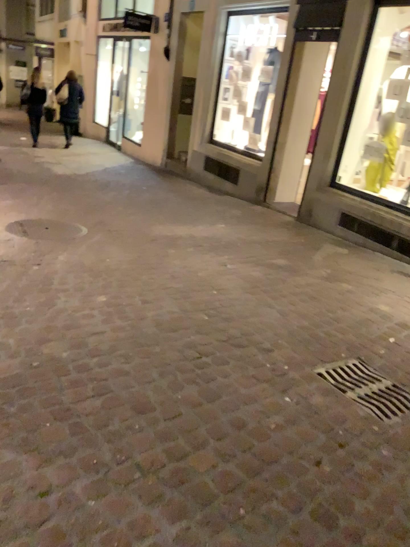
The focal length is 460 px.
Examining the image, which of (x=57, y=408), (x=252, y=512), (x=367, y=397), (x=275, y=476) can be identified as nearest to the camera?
(x=252, y=512)

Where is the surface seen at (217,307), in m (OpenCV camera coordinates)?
(0.09, 0.27, 3.04)

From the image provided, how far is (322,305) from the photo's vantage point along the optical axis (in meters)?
3.28

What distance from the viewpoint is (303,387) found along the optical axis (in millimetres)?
2295

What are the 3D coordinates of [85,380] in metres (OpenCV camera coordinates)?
(-0.54, 0.52, 2.09)

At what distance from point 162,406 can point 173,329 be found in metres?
0.71

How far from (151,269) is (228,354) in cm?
128

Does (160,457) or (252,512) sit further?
(160,457)

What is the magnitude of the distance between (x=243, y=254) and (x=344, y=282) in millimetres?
935

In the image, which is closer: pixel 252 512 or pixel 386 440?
pixel 252 512

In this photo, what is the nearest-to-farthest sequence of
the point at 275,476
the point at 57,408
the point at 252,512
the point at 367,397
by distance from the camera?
the point at 252,512 → the point at 275,476 → the point at 57,408 → the point at 367,397

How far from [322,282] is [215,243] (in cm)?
116

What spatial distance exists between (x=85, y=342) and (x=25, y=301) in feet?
1.93

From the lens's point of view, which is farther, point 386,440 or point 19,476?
point 386,440

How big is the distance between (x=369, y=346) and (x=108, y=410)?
167 centimetres

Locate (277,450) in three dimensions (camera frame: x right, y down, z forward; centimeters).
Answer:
(29, 73, 182)

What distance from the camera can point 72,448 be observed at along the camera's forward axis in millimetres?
1688

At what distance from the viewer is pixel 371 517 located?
5.17 feet

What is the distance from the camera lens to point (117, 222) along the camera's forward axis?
4.68m

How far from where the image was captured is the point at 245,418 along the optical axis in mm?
1993

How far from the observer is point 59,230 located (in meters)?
4.17

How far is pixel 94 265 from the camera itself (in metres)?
3.46

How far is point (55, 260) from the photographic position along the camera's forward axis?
136 inches
